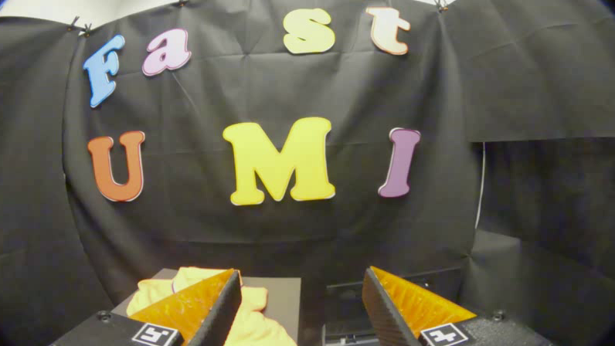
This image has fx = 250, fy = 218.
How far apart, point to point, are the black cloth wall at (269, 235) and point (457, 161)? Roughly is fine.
78 cm
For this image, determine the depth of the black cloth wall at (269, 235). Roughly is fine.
85 cm
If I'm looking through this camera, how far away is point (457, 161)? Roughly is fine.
85 cm
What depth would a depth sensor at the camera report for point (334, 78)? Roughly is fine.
80 cm
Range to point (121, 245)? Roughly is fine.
80 cm
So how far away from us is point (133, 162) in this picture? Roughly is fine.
77 cm
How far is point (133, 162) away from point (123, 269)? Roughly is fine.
58 cm
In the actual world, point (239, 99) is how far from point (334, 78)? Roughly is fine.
33 cm
